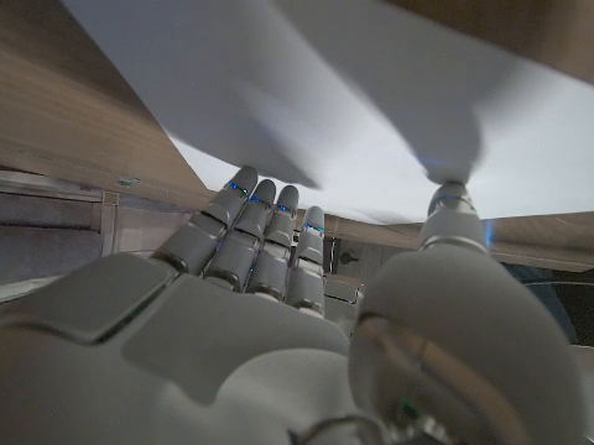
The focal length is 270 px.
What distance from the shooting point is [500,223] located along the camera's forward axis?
205 millimetres

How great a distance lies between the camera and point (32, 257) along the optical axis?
0.510m

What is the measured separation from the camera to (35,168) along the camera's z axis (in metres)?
0.452

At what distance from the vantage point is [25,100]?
141mm

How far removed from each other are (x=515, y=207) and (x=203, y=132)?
175 millimetres

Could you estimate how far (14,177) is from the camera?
1.621ft

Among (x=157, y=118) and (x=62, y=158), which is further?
(x=62, y=158)

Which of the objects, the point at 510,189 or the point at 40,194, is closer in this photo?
the point at 510,189

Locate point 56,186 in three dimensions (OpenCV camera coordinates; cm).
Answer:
(-44.4, -6.2, 53.7)

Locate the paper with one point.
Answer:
[383, 111]

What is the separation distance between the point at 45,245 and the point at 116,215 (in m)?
0.123

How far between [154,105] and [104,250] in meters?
0.592

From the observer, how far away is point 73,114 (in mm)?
148

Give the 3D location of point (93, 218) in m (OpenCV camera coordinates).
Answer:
(-0.408, -0.007, 0.578)

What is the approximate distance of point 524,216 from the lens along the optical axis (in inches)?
6.87

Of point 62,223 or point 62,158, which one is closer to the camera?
point 62,158

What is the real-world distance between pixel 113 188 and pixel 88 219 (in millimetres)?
106

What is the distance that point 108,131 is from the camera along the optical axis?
165 millimetres
